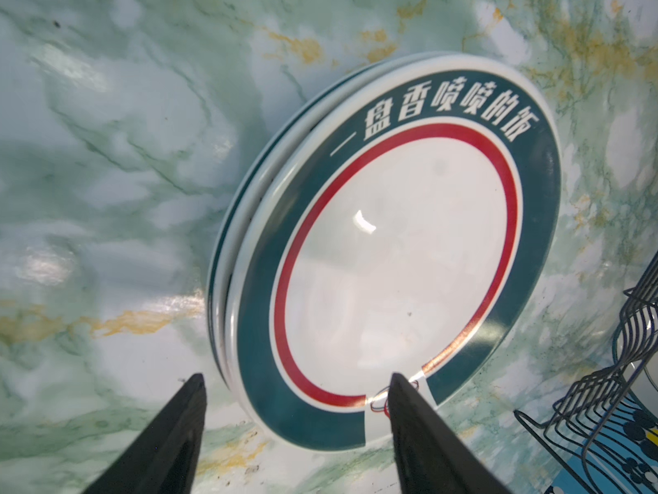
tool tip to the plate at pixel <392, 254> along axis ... 2.3 inches
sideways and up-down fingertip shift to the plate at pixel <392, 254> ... 2.0 inches right, 0.6 inches up
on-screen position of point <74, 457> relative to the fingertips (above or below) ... below
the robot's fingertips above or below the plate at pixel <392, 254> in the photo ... below
